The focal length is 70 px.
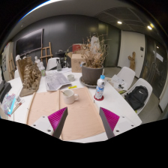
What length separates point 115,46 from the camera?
303.9 cm

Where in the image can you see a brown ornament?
[31, 78]

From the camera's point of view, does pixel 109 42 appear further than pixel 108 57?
No

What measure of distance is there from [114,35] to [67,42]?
2.639 meters

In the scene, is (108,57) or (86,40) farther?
(108,57)

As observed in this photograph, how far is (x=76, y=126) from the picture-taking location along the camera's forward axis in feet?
1.088

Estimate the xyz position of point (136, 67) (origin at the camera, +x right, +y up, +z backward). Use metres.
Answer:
(2.765, 0.883, -2.578)

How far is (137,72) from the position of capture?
2.556 meters

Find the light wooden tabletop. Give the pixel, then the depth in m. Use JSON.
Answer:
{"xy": [81, 112], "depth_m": 0.420}

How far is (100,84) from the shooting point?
463mm

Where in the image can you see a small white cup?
[69, 94]

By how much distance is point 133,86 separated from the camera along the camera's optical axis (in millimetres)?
938

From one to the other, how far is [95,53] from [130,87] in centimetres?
223.1

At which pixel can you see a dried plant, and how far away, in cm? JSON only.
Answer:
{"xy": [94, 58], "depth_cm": 59.7}

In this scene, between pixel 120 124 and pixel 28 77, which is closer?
pixel 120 124

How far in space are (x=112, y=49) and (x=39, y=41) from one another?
3.568m

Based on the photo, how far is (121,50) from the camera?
3.174 meters

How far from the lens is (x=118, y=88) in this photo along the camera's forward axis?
1103mm

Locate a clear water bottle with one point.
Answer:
[100, 87]

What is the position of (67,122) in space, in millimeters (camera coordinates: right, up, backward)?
(-104, -244, -349)

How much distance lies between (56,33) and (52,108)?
101.68 inches

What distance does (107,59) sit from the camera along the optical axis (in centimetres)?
332.0
